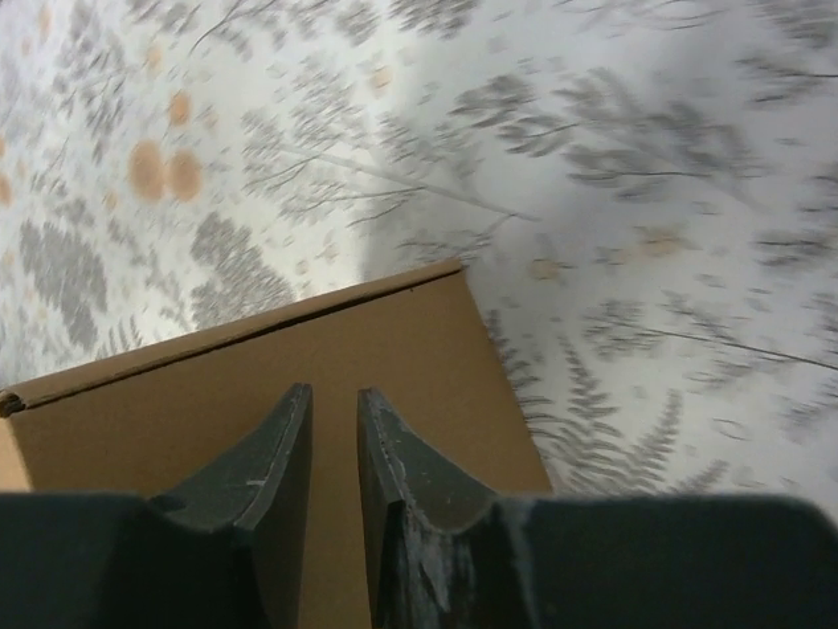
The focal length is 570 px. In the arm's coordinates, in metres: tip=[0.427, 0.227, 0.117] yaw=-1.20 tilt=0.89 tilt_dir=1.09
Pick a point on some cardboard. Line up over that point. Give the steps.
Cardboard: pixel (115, 424)
Spot straight below the gripper: (512, 314)
Error right in the image ≈ -0.030 m
Error up in the image ≈ -0.001 m
Image right, in the arm's axes = (cos(yaw), sin(yaw)) = (cos(-1.20), sin(-1.20)) = (0.362, -0.932)
Image up, in the arm's axes = (-sin(yaw), cos(yaw)) = (0.932, 0.362)
Move = error right · image right + error up · image up = -0.030 · (0.362, -0.932) + (-0.001) · (0.932, 0.362) = (-0.012, 0.028) m
New position = tip + move = (0.427, 0.227) + (-0.012, 0.028) = (0.415, 0.255) m
Length of the move = √((-0.012)² + 0.028²) = 0.030 m
Lined up already (within 0.02 m)? 0.030 ≥ 0.02, so no
